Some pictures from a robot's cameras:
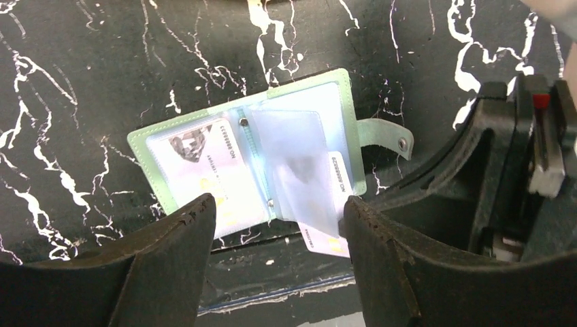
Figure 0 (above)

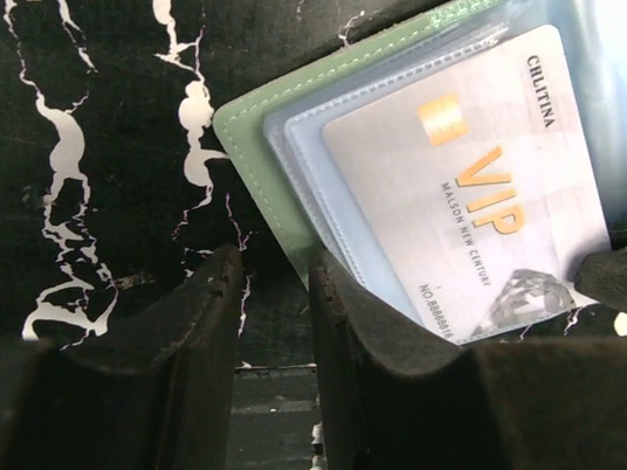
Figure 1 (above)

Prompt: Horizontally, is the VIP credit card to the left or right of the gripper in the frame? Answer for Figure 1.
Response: right

